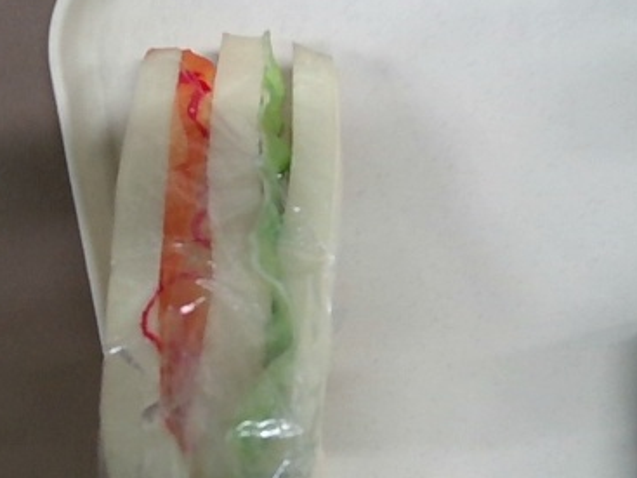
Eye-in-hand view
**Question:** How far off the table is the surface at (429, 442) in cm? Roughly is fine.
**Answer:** approx. 0 cm

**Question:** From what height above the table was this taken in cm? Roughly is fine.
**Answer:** approx. 21 cm

